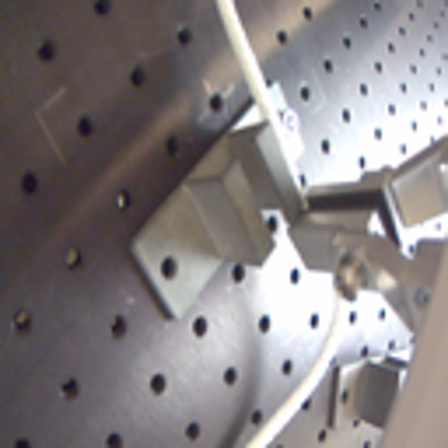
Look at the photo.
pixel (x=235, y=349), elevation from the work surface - 0 millimeters
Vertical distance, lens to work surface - 128 millimeters
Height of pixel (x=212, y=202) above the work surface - 16 millimeters
